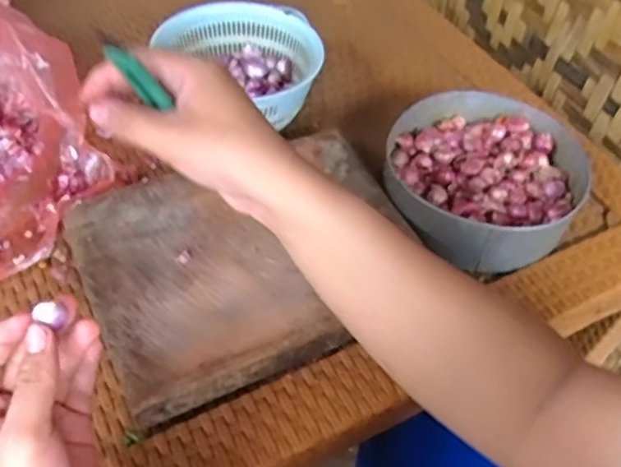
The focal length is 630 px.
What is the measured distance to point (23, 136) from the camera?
63.1 cm

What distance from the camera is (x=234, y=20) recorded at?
724 millimetres

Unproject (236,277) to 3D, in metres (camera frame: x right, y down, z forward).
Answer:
(-0.065, 0.039, 0.557)

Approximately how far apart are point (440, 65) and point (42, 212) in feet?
1.727

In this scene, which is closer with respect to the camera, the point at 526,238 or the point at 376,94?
the point at 526,238

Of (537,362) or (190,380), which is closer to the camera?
(537,362)

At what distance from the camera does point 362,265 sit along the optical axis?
421 millimetres

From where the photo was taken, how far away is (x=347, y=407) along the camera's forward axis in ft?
1.644

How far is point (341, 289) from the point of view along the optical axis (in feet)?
1.417

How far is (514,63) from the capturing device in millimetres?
1007

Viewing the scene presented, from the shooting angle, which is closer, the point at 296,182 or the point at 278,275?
the point at 296,182

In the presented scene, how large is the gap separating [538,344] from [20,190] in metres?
0.479

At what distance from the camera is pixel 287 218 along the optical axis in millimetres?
413

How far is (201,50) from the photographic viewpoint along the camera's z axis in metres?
0.740

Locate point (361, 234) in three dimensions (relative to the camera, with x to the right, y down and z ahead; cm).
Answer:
(3.3, 0.1, 41.6)

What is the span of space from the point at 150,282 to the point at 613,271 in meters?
0.435

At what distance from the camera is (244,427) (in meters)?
0.485

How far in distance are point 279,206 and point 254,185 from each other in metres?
0.022

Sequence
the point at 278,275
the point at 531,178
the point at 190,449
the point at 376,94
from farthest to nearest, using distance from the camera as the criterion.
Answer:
the point at 376,94 → the point at 531,178 → the point at 278,275 → the point at 190,449

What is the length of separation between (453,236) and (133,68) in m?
0.329

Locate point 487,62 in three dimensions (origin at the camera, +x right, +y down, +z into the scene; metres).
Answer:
(0.232, -0.224, 0.823)

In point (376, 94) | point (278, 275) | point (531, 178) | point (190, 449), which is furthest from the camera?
point (376, 94)

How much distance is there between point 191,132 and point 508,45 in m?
0.779
